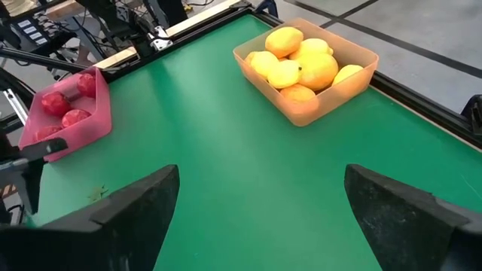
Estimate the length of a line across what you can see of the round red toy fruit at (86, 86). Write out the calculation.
Actual size ≈ 6.2 cm
Edge pixels: (86, 74), (86, 95)
Apparent size = 95 - 74 = 21 px
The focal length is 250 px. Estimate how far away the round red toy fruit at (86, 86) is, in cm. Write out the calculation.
Distance = focal length * actual size / apparent size = 250 * 6.2 / 21 = 73.8 cm
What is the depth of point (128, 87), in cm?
72.3
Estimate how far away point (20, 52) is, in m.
0.652
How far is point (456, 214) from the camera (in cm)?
6.3
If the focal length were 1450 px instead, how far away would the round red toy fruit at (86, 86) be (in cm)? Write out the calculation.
Distance = focal length * actual size / apparent size = 1450 * 6.2 / 21 = 428.1 cm
